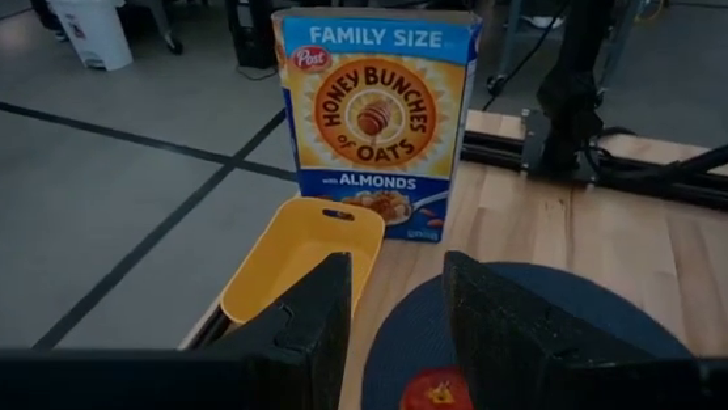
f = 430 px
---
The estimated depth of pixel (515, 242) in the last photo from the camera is sixty-two centimetres.
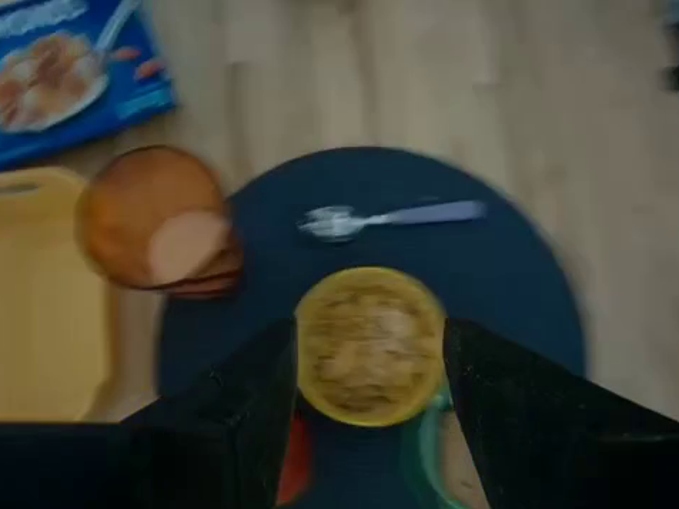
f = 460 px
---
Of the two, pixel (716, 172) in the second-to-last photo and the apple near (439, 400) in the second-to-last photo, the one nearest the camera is the apple near (439, 400) in the second-to-last photo.
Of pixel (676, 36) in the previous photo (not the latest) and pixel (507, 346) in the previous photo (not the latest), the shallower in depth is pixel (507, 346) in the previous photo (not the latest).
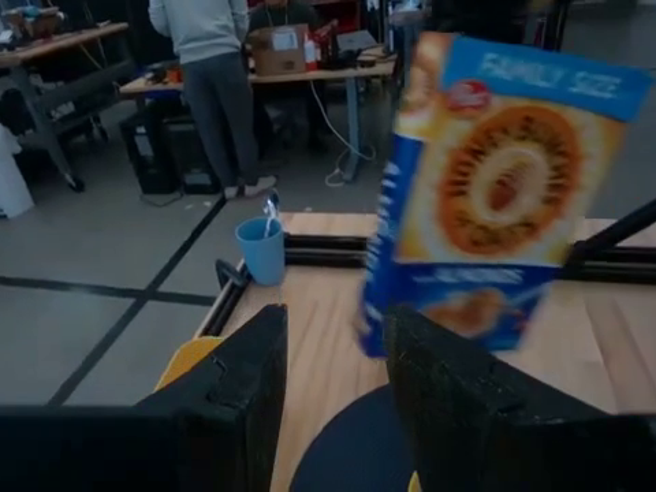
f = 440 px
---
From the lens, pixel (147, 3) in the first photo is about three hundred seventeen centimetres away.
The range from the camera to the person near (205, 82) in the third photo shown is two hundred forty-three centimetres.
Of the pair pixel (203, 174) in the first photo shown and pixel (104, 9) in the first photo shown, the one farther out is pixel (104, 9) in the first photo shown.
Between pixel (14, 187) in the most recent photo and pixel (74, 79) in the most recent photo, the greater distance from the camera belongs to pixel (74, 79) in the most recent photo.
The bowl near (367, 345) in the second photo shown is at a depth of thirty-six centimetres.
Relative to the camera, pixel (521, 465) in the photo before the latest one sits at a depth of seven centimetres.
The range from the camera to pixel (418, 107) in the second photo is forty-seven centimetres.
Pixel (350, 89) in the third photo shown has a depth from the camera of two hundred eighty-two centimetres.
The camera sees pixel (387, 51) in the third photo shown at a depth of two hundred seventy-four centimetres.
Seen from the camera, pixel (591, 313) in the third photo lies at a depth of sixty-five centimetres.
